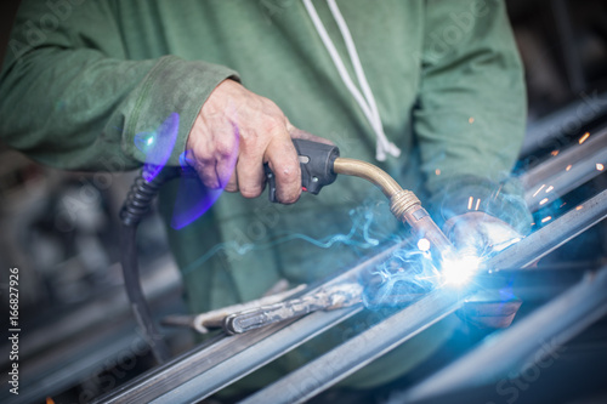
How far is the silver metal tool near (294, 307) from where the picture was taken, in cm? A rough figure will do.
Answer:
55 cm.
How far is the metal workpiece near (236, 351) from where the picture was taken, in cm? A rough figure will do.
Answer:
54 cm.
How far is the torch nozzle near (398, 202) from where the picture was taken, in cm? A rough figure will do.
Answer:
54 cm.
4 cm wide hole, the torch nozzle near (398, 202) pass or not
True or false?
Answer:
True.
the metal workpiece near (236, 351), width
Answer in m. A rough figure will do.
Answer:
0.04 m.
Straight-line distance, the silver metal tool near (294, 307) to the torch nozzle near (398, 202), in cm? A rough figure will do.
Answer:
14 cm.
